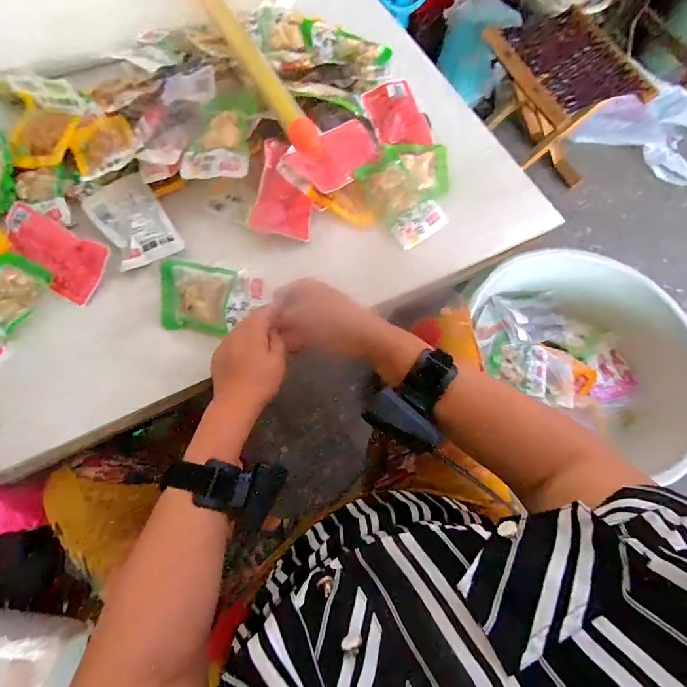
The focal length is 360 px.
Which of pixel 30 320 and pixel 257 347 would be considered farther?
pixel 30 320

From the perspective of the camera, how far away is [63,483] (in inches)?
14.64

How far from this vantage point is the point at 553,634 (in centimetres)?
17.0

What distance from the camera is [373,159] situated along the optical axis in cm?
48.5

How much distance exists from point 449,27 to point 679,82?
815 millimetres

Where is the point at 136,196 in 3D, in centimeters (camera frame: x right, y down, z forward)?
(-26.6, -18.9, 46.7)

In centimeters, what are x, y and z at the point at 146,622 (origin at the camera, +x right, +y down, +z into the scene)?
(-12.3, 17.4, 22.6)

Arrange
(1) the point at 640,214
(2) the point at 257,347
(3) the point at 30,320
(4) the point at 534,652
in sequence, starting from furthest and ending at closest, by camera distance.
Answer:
(1) the point at 640,214, (3) the point at 30,320, (2) the point at 257,347, (4) the point at 534,652

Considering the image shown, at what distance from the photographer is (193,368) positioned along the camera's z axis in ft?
1.345

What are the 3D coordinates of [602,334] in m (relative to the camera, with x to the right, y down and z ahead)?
(0.667, -0.023, 0.936)

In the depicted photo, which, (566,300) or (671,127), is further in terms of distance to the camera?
(671,127)

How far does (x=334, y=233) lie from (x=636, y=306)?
817 mm

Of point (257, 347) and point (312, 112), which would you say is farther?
point (312, 112)

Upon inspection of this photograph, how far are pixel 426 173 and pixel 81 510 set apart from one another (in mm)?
569

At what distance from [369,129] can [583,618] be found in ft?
1.796

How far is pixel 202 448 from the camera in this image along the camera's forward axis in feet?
1.006

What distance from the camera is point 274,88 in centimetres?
42.5

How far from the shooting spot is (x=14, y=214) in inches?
17.29

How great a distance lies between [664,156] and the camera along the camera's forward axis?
107.7 centimetres

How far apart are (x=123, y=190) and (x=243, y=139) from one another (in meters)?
0.170

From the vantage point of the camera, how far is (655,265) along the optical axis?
43.87 inches

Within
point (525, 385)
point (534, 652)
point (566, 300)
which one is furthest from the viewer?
point (566, 300)

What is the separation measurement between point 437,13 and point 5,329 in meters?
1.255
